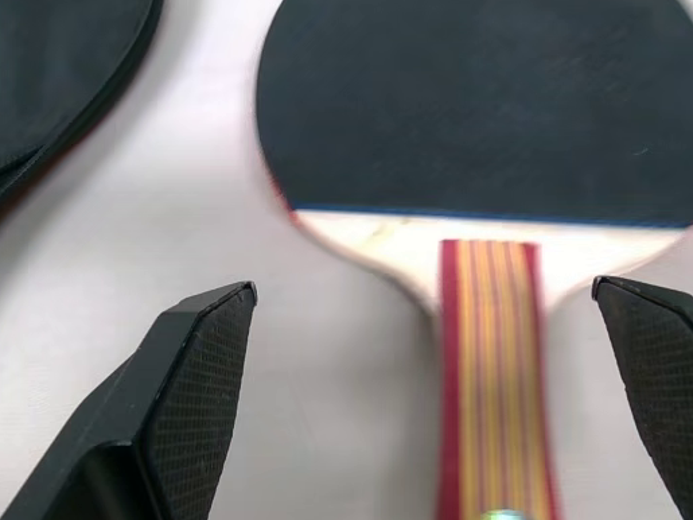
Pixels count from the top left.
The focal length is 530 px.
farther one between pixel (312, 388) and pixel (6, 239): Pixel (6, 239)
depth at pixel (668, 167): 155 millimetres
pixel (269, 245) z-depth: 156 millimetres
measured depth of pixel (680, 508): 77 millimetres
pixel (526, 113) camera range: 162 millimetres
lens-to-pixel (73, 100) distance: 170 millimetres
